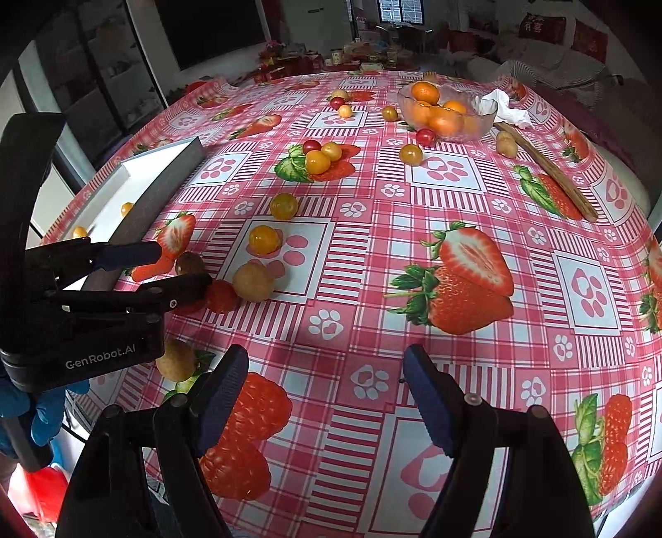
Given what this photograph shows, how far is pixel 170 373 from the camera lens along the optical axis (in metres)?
0.12

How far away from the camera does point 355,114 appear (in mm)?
303

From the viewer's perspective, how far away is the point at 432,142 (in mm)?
221

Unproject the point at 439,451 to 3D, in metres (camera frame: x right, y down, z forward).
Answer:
(0.055, 0.081, 0.094)

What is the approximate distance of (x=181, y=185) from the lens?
26.8 cm

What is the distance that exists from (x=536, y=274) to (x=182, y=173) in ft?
1.23

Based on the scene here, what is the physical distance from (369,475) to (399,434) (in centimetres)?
2.5

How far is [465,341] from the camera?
0.400 feet

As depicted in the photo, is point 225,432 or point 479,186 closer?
point 225,432

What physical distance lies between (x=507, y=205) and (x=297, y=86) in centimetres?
51.5

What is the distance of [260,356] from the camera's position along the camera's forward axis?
0.449 ft

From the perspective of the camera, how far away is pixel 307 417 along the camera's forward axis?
115 mm

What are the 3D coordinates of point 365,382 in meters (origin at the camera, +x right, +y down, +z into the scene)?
(0.021, 0.050, 0.121)

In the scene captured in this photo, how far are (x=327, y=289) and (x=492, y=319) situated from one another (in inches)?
4.03

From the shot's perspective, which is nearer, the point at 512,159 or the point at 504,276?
the point at 504,276

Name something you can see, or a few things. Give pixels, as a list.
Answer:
- blue glove [48, 410]

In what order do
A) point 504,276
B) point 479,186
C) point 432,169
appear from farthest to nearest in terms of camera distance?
point 432,169 → point 479,186 → point 504,276

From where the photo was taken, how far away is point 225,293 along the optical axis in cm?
14.8
